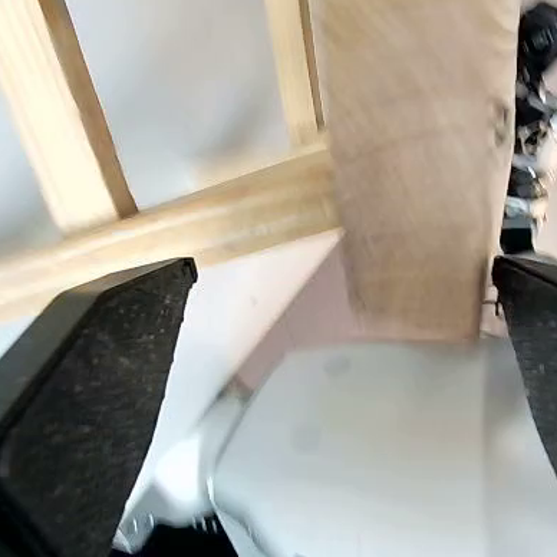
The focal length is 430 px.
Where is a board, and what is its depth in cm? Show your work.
Pixel: (411, 127)
Endpoints: (328, 103), (511, 103)
Size in the image = 511 - 328 = 183 px
True size: about 3.4 cm
Distance = focal length * true size / size in the image = 430 * 3.4 / 183 = 8.0 cm
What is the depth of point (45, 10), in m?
0.119
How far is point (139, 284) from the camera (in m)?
0.078
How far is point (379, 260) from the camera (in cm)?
9.5
